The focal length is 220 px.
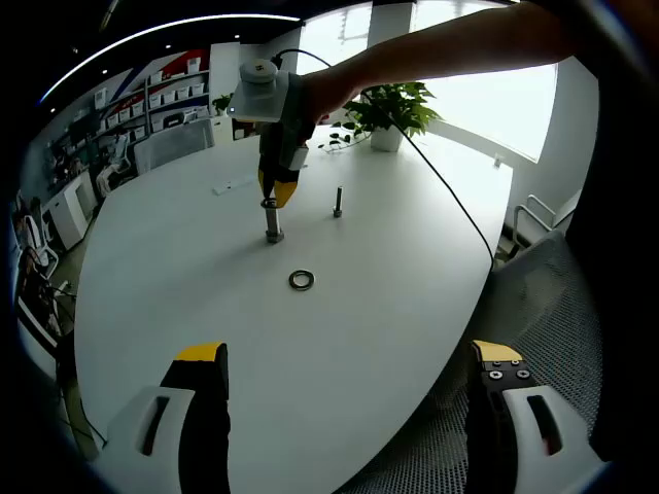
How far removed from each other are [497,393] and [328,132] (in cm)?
127.2

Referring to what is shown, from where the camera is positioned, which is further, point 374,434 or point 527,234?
point 527,234

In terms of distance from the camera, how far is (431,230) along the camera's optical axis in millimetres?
411

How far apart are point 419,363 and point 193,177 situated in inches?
29.50

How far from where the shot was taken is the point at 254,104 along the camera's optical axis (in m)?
0.172

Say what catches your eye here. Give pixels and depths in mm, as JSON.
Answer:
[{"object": "small bolt", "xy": [339, 201], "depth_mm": 396}]

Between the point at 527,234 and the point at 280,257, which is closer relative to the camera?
the point at 280,257

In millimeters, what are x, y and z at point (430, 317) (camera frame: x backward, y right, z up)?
(-256, 114, -84)

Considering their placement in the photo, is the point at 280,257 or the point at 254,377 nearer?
the point at 254,377

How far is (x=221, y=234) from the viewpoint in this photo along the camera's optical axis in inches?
13.68

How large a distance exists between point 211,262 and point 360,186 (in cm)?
39.1

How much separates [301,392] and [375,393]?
0.239 ft

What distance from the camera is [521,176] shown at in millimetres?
1528

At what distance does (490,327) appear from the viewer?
9.46 inches

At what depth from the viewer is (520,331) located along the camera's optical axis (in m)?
0.198

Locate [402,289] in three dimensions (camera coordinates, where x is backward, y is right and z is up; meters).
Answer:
(-0.289, 0.083, -0.051)

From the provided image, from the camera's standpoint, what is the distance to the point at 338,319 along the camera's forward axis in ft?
0.811

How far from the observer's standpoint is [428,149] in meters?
1.028
